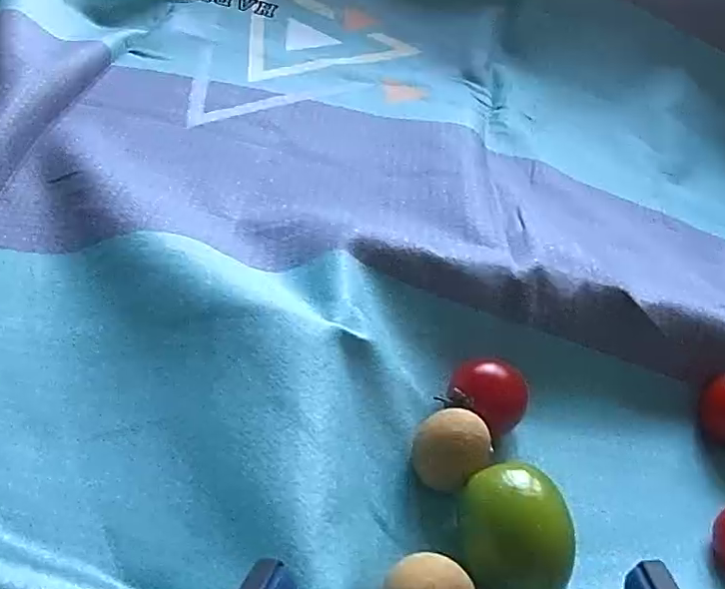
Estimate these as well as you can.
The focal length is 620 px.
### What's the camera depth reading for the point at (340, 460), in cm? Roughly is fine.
16 cm.

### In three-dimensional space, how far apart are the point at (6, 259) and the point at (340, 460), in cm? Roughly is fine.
17 cm.

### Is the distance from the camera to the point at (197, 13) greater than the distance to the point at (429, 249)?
Yes.

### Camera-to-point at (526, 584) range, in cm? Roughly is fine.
15 cm.

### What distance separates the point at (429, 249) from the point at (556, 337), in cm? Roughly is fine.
6 cm.

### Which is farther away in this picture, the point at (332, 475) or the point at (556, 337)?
The point at (556, 337).

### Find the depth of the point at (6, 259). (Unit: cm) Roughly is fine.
22 cm.

